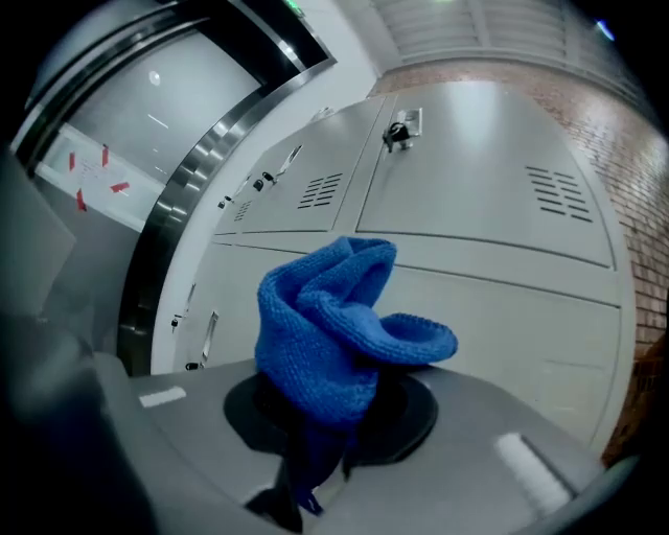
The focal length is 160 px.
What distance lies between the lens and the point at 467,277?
0.311 feet

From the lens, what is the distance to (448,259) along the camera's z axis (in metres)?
0.11

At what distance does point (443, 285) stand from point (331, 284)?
85 millimetres

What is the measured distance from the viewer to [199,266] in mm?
469

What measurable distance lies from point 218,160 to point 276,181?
1.489ft

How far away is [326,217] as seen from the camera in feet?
0.64

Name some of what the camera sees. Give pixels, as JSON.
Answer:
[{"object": "blue knitted cloth", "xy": [324, 335]}]

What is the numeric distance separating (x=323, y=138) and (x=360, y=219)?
0.30m

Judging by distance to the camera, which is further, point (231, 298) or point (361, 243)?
point (231, 298)

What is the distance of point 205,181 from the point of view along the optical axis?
1.574 ft

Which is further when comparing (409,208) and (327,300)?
(409,208)

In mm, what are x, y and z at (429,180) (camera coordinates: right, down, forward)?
(97, -91, 139)

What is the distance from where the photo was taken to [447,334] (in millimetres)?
63

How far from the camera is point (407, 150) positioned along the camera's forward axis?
0.554 feet

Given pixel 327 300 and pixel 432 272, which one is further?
pixel 432 272

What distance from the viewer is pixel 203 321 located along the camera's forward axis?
0.30 metres

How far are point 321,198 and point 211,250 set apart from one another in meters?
0.45

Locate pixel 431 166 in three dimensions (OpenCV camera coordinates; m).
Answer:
(0.106, -0.112, 0.143)
